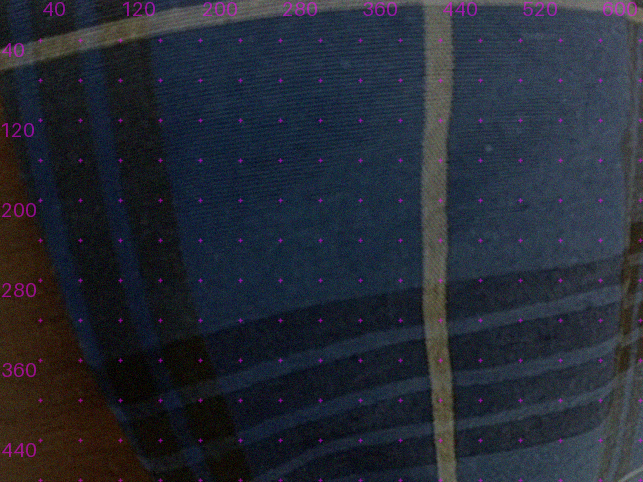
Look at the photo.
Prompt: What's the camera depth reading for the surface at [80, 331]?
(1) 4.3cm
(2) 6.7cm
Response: 2

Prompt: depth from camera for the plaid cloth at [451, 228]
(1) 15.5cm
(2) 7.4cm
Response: 2

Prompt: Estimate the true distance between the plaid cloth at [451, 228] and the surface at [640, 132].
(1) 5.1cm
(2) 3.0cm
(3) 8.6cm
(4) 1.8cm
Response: 1

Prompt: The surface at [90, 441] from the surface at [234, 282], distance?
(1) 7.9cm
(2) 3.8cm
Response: 2

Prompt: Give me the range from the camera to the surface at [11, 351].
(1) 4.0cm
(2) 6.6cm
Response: 2

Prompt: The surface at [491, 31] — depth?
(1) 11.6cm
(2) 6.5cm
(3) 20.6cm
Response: 2

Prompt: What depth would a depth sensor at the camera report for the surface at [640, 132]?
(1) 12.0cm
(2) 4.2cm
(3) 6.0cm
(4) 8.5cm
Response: 4

